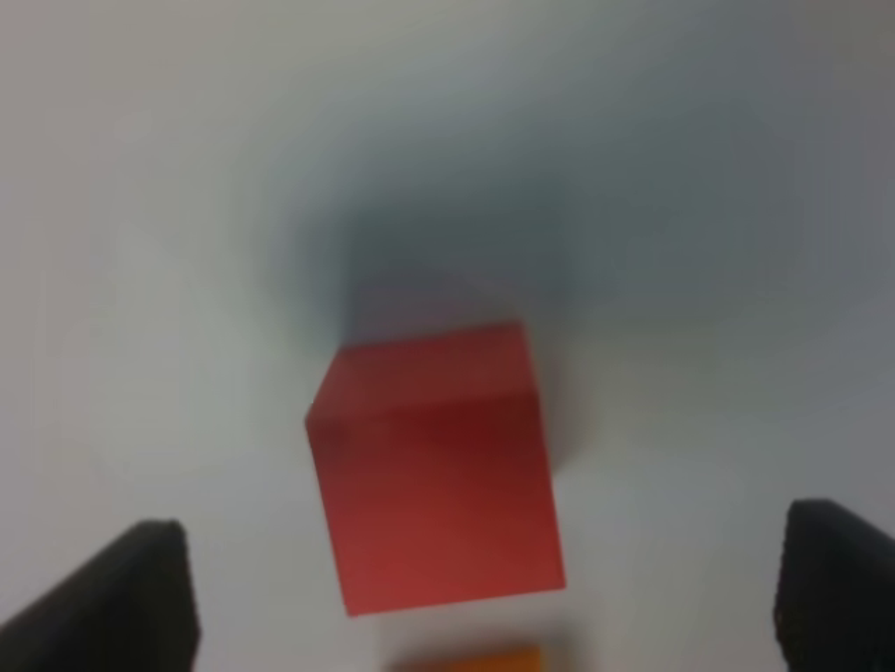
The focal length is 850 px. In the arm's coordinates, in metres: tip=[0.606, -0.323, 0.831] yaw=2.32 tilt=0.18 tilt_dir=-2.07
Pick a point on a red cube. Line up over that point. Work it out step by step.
Red cube: pixel (435, 469)
Spot straight below the gripper: (468, 468)
Gap right in the picture: about -0.006 m
Gap up in the picture: about 0.000 m
Picture right, in the arm's axes = (cos(yaw), sin(yaw)) = (cos(2.32), sin(2.32)) = (-0.681, 0.732)
Picture up, in the arm's axes = (-sin(yaw), cos(yaw)) = (-0.732, -0.681)
Move = gap right * picture right + gap up * picture up = -0.006 * (-0.681, 0.732) + 0.000 * (-0.732, -0.681) = (0.004, -0.004) m
Target = tip + move = (0.606, -0.323) + (0.004, -0.004) = (0.610, -0.327) m
Distance to move = sqrt(0.004^2 + (-0.004)^2) = 0.006 m
Lined up to begin with (within 0.02 m)? 0.006 < 0.02, so yes
